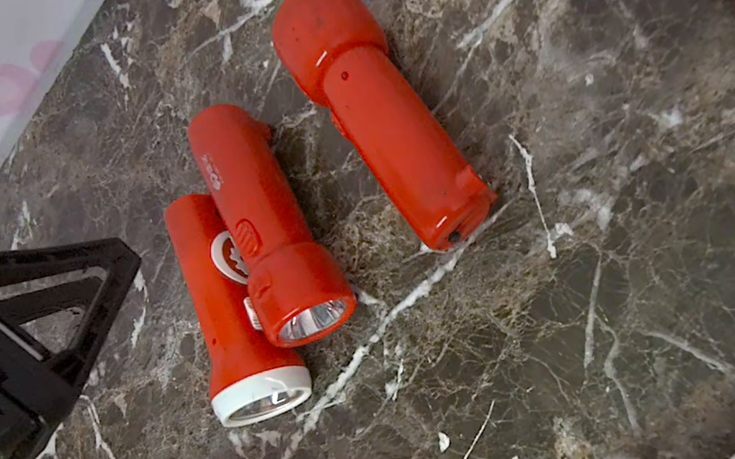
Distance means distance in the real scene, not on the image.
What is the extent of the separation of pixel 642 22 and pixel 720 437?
163 mm

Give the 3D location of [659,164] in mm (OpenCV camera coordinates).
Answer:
(119, -26, 227)

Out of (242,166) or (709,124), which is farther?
(242,166)

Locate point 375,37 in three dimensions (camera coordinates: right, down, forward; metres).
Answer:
(0.008, -0.079, 0.288)

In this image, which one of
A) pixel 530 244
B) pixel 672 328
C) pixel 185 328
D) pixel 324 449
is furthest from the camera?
pixel 185 328

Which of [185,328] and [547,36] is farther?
[185,328]

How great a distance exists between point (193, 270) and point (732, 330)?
265 mm

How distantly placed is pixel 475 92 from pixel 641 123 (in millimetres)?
78

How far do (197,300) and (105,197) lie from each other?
0.399ft

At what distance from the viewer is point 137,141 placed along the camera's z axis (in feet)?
1.333

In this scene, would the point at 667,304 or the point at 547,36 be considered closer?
the point at 667,304

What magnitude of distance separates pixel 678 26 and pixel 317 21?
0.156 meters

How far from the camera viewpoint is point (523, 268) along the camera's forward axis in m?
0.251

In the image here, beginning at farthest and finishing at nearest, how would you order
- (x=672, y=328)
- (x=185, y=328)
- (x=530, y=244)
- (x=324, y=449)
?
1. (x=185, y=328)
2. (x=324, y=449)
3. (x=530, y=244)
4. (x=672, y=328)

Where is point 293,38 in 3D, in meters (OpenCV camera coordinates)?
(-0.028, -0.078, 0.295)

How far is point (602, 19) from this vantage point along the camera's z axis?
0.831 feet

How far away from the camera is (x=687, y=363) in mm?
206

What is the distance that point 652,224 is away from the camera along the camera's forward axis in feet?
0.735

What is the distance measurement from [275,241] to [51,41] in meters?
0.296

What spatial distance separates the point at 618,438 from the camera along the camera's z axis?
215mm

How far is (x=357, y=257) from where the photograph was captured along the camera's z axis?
0.300 metres

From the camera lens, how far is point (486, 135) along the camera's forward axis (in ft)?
0.892

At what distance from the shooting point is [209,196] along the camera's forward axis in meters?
0.352
